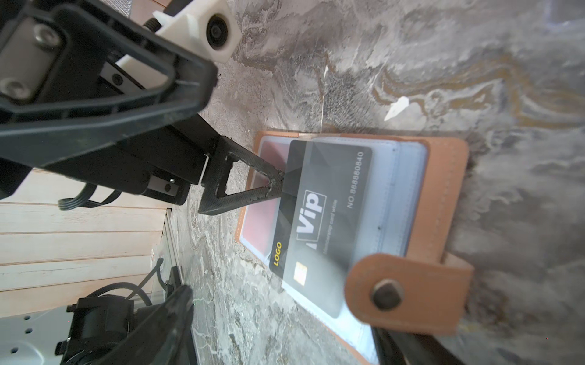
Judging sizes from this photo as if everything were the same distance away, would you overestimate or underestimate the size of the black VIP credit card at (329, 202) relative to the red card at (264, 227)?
overestimate
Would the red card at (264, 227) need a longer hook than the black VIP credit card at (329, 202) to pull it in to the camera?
yes
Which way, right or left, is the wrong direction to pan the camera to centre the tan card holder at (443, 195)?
left
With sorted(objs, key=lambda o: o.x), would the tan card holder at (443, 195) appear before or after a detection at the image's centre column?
after
